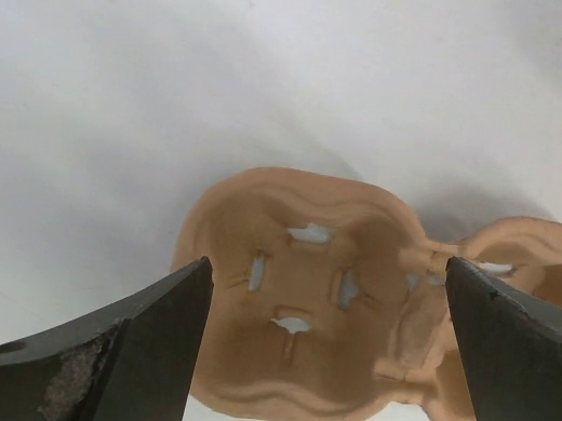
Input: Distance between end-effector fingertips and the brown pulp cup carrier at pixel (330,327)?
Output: Approximately 7.3 cm.
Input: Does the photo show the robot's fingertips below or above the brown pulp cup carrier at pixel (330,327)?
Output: Above.
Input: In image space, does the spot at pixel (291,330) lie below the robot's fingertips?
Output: Yes.
